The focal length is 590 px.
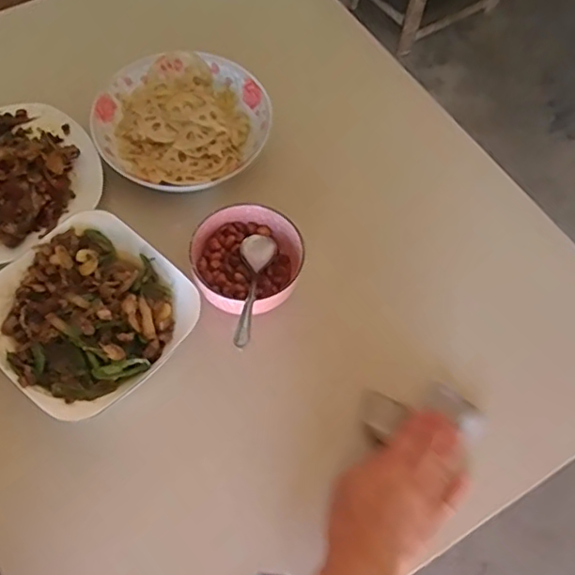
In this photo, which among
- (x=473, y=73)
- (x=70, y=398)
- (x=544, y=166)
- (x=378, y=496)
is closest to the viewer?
(x=378, y=496)

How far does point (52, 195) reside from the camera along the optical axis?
0.600 m

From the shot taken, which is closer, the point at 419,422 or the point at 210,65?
the point at 419,422

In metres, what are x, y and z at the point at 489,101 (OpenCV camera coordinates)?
(0.572, -0.530, 1.742)

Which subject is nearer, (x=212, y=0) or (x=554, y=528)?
(x=212, y=0)

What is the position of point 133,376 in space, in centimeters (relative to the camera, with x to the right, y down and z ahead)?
(-13.8, 7.9, 51.9)

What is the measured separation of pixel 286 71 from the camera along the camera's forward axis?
3.151 feet

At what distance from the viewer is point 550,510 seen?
3.873 feet

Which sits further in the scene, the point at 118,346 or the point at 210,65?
the point at 210,65

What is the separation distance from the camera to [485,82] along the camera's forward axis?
1781 millimetres

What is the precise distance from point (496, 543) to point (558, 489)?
17.0 centimetres

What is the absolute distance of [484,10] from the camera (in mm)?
1819

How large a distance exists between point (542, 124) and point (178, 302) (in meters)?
1.480

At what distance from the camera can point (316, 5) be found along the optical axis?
90.5cm

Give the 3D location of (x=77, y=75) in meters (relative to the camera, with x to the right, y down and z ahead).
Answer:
(-0.322, -0.324, 0.888)

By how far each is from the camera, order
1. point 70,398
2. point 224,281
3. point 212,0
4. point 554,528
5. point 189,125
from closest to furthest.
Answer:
1. point 70,398
2. point 224,281
3. point 189,125
4. point 212,0
5. point 554,528

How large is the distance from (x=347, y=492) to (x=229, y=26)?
75.0 centimetres

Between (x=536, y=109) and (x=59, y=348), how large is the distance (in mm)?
1602

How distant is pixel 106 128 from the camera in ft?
2.133

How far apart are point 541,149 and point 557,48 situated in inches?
15.68

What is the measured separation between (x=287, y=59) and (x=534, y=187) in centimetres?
90.0

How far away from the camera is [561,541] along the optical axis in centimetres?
116.5

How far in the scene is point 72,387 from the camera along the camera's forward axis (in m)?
0.507
